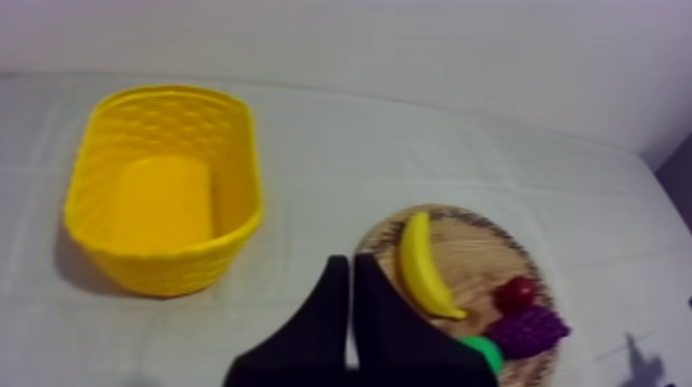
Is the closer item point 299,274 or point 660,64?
point 299,274

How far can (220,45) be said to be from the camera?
59.1cm

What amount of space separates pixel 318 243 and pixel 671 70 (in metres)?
1.11

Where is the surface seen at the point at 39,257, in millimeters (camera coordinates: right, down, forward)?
(-352, 71, 355)

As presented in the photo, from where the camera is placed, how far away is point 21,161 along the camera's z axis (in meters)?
0.41

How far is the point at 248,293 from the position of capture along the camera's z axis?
1.416ft

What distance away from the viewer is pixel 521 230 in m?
0.65

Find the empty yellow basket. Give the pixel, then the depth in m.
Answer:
(162, 187), 0.467 m

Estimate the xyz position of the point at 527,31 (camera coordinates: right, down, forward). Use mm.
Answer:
(361, -328, 681)

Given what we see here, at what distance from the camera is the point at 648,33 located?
2.314 ft

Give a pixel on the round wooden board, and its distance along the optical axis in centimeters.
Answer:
(476, 232), 59.3 centimeters

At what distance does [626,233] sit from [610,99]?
0.37 metres

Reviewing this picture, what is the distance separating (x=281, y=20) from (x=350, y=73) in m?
0.17

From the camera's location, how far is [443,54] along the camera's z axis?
69.6 cm

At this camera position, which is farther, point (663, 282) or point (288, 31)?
point (663, 282)

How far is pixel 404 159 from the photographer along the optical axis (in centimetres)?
66.4

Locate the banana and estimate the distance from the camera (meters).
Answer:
(424, 267), 0.477 meters

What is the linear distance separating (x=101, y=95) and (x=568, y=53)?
0.92 m

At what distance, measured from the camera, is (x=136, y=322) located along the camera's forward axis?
0.36 m

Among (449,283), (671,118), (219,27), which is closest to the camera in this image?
(449,283)
